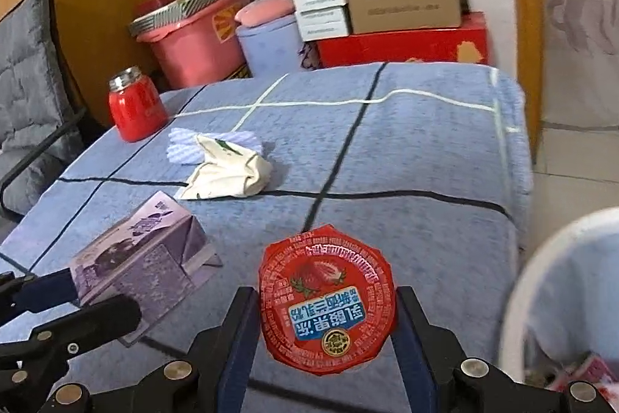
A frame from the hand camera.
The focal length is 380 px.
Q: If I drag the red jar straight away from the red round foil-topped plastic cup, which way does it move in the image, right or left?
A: left
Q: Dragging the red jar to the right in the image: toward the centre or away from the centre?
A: toward the centre
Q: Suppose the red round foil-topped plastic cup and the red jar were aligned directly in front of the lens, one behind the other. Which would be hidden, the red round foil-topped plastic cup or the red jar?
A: the red jar
